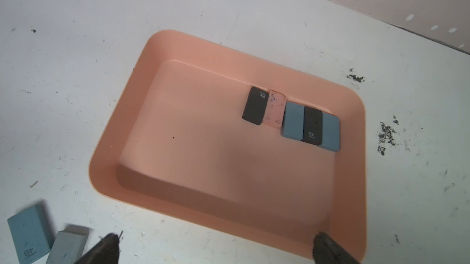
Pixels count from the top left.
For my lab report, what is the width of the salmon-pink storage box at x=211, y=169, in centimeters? around 18.9 cm
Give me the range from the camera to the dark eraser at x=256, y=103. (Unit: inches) around 9.9 in
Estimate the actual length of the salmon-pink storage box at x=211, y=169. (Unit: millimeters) around 272 mm
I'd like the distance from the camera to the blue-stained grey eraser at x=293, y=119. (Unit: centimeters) around 25.1 cm
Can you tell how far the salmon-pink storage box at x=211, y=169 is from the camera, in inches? around 9.0 in
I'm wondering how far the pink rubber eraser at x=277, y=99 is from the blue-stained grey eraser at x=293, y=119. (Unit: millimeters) around 32 mm
